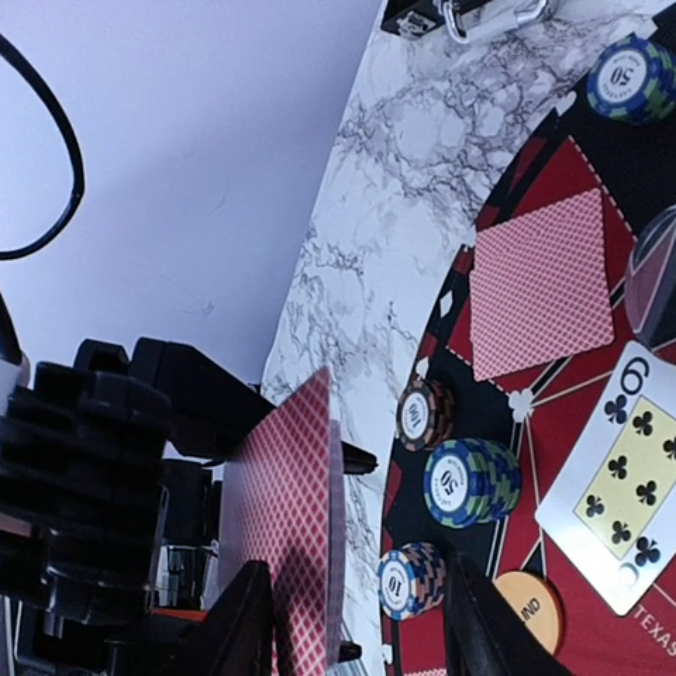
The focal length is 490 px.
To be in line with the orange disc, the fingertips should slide 7.6 cm right.
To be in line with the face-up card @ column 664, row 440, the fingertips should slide 11.0 cm right.
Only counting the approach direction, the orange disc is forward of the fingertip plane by 5.2 cm.
